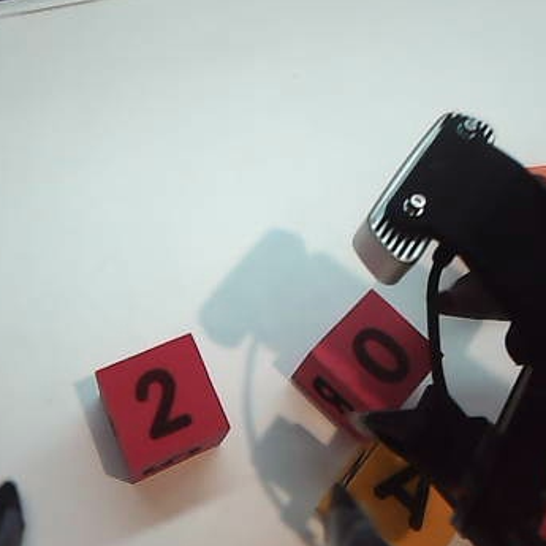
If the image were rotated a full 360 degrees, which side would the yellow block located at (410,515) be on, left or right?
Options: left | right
right
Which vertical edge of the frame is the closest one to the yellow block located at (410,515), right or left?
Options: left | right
right
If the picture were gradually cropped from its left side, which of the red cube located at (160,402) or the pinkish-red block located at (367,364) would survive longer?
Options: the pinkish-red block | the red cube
the pinkish-red block
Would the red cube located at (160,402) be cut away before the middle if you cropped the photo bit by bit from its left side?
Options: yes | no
yes
